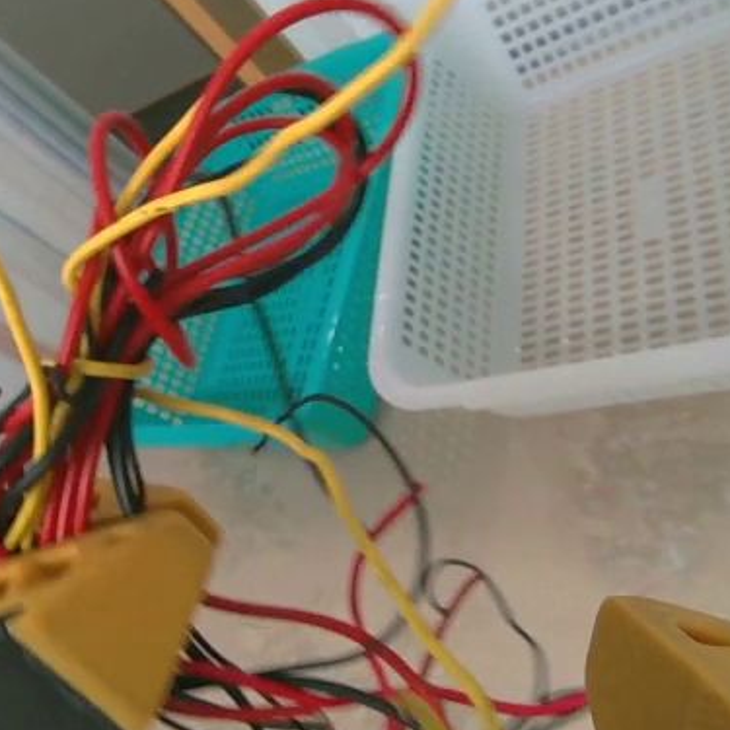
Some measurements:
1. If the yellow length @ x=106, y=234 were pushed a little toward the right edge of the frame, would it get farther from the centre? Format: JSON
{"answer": "no"}
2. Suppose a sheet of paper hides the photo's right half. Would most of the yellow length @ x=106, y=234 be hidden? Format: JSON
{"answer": "no"}
